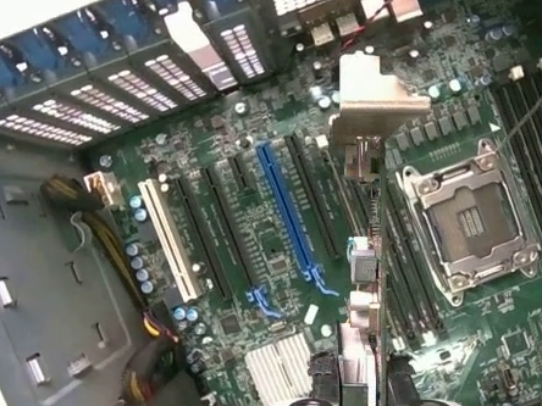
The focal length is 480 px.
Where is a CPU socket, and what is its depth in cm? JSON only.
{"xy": [471, 226], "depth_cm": 33.1}
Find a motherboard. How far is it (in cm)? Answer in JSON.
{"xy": [241, 215], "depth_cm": 33.2}
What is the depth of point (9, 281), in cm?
22.1
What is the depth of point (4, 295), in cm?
21.2
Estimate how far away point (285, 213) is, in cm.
32.1
